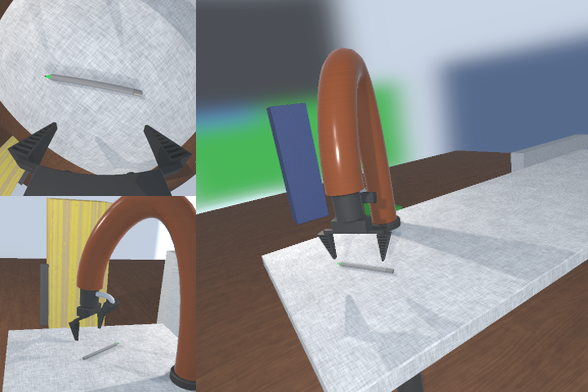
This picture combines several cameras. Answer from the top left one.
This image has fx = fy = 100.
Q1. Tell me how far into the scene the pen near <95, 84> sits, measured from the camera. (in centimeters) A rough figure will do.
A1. About 13 cm.

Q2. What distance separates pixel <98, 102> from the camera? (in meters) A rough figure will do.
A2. That's 0.15 m.

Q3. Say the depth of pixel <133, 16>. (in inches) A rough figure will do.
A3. About 4 in.

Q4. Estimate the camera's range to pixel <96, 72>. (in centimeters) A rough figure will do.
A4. It's roughly 13 cm from the lens.

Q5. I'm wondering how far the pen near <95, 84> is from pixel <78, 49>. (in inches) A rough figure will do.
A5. Approximately 2 in.

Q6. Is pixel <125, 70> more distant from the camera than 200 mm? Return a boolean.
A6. false

